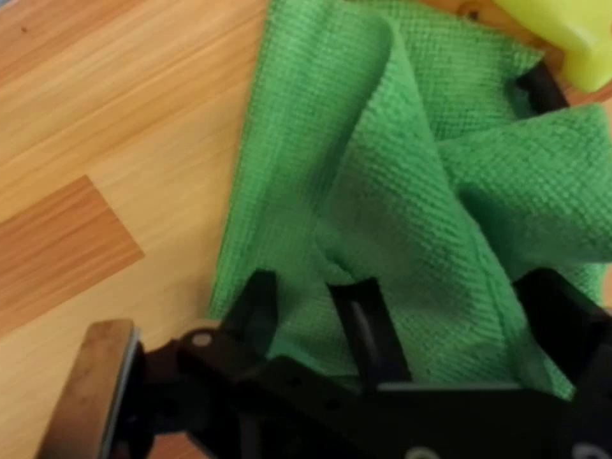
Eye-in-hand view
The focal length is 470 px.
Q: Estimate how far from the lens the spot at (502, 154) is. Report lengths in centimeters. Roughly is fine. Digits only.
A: 12
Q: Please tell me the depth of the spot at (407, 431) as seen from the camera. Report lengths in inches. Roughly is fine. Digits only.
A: 3
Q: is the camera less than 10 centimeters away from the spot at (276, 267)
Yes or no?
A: No
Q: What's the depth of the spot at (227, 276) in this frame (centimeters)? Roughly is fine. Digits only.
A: 16
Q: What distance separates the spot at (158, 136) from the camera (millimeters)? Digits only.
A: 151
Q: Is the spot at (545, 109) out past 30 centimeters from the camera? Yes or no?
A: No
